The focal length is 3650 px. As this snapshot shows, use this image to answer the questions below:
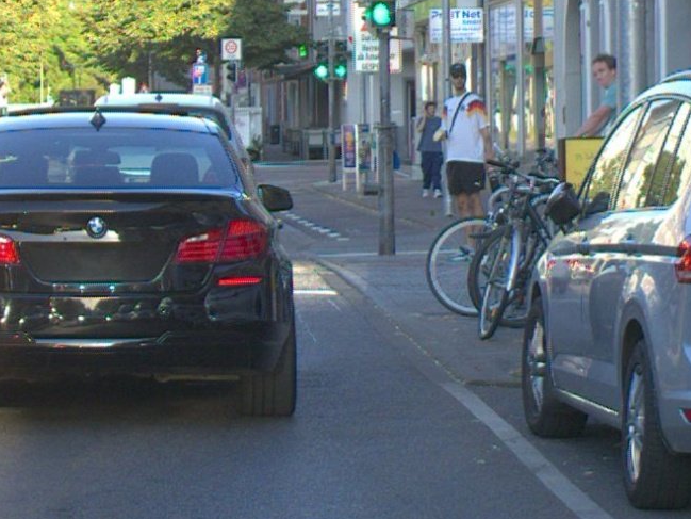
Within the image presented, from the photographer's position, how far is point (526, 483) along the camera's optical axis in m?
14.8

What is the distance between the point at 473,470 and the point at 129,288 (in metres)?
1.89

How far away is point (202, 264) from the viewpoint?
16139 mm

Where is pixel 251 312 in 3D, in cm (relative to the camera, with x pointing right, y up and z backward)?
(-42, -24, -1629)

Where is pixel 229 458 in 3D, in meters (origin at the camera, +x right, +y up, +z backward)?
(-0.50, -0.85, -15.62)

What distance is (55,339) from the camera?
16147 mm

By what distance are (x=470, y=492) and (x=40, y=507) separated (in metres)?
1.80

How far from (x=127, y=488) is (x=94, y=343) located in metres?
1.77

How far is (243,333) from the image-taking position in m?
16.2

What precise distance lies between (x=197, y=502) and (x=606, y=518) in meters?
1.61

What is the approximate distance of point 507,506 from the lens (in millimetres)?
13915

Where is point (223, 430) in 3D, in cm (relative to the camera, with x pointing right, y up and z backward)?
(-56, -78, -1676)

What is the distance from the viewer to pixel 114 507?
1378 cm

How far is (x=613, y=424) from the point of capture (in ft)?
53.8

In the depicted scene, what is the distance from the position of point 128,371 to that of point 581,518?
3324mm

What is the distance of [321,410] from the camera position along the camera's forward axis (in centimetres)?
1708

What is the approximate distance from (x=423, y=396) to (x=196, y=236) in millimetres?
2878

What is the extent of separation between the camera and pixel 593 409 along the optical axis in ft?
52.3
